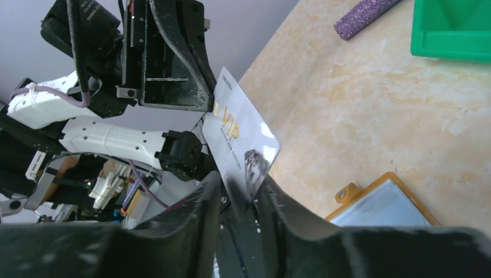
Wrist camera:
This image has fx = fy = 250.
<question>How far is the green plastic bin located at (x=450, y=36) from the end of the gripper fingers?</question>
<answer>Approximately 28.4 centimetres</answer>
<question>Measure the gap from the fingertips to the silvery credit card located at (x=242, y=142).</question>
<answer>Approximately 2.3 centimetres</answer>
